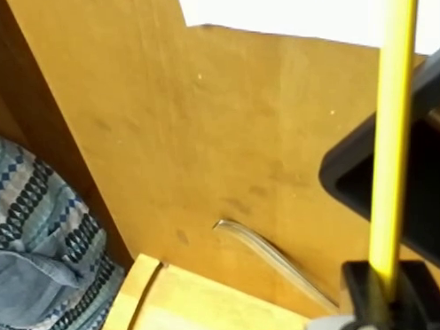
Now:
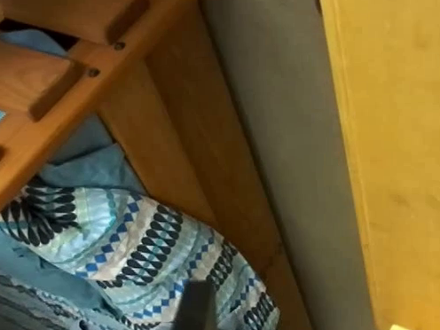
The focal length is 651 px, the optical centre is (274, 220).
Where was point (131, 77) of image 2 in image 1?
out of view
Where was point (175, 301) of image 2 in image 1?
out of view
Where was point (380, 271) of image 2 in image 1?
[110, 198]
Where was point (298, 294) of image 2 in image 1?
hidden
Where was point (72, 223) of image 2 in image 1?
out of view
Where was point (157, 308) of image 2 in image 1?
out of view
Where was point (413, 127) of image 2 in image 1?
[86, 41]
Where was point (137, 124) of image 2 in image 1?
out of view
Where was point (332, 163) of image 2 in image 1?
hidden
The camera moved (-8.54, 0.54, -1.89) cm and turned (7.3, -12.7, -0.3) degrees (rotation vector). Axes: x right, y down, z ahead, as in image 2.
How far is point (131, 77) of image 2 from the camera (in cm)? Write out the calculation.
Match in image 1: out of view, so can't triangulate
Estimated depth ≈ 127.8 cm
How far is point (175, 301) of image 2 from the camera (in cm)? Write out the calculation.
Match in image 1: out of view, so can't triangulate
Estimated depth ≈ 157.0 cm
